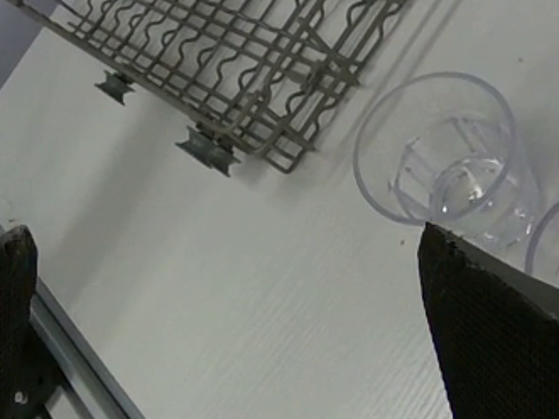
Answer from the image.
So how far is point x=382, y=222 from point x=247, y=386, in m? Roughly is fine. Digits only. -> 0.14
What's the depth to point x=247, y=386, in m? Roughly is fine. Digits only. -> 0.45
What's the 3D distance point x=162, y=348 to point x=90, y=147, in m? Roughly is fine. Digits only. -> 0.23
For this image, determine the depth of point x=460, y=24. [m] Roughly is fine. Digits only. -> 0.45
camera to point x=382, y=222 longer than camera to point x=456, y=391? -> yes
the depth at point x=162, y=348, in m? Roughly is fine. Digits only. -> 0.49
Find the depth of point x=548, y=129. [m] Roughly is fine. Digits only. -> 0.40
